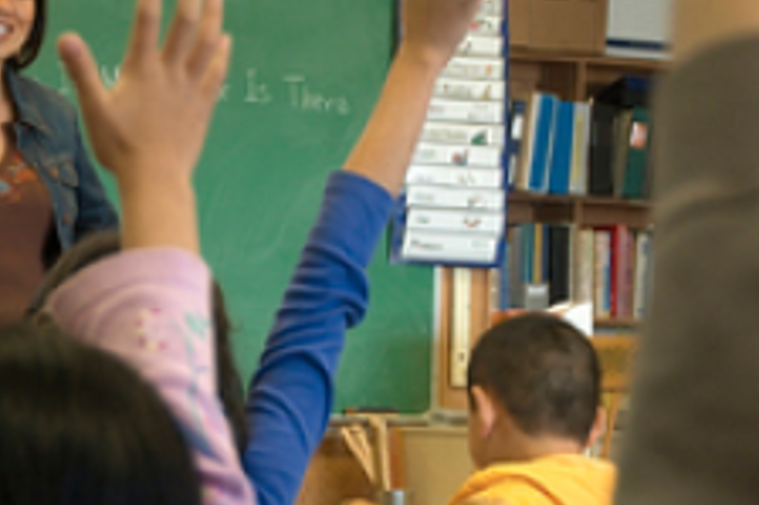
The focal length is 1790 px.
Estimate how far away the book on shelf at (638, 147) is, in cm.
686.7
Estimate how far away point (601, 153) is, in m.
6.805
